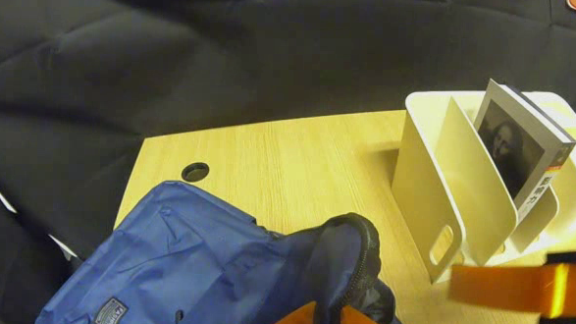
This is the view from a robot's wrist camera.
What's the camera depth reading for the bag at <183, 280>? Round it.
Roughly 31 cm.
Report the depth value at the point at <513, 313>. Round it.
Roughly 32 cm.
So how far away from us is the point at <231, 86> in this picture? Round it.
Roughly 59 cm.
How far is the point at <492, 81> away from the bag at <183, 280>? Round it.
Roughly 49 cm.
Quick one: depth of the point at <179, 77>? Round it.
Roughly 55 cm.
